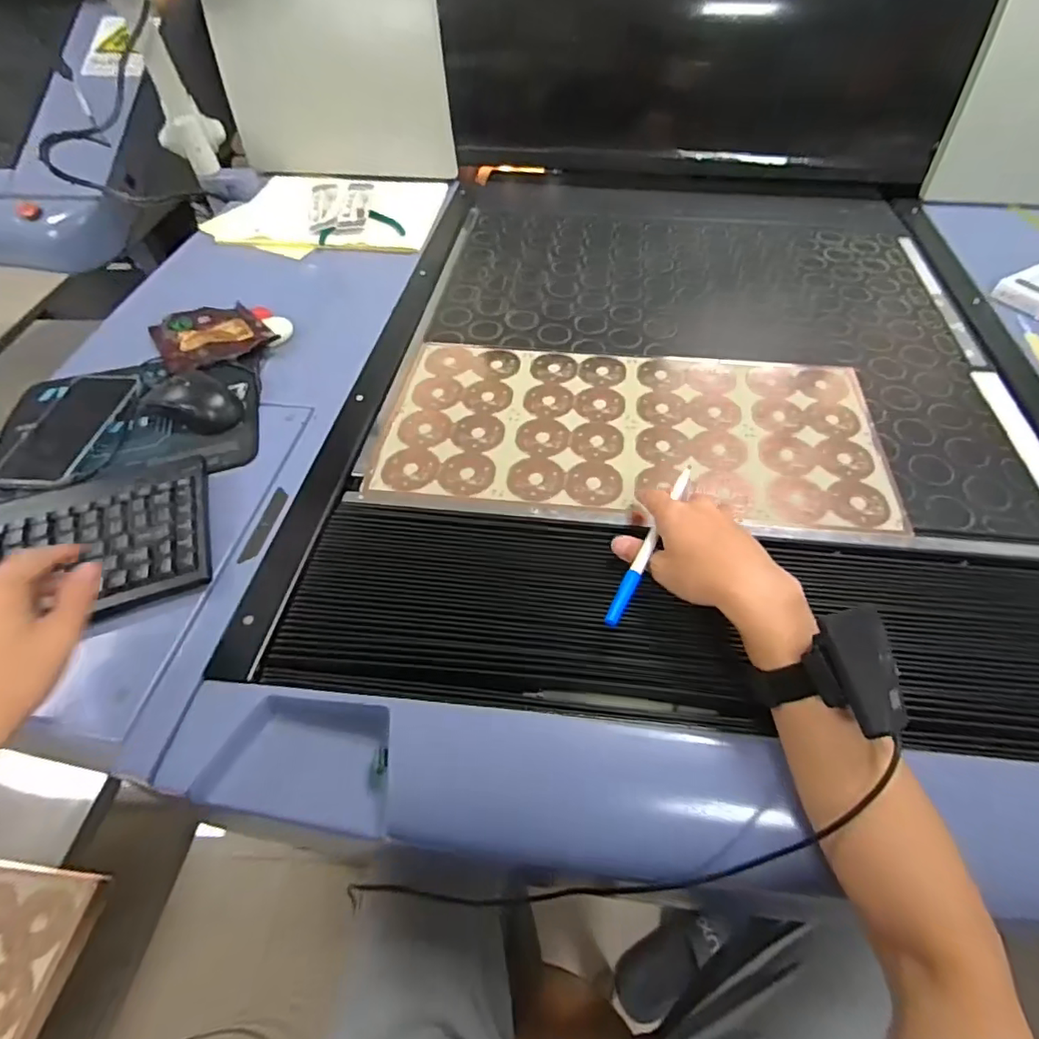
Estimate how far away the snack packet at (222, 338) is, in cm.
72.3
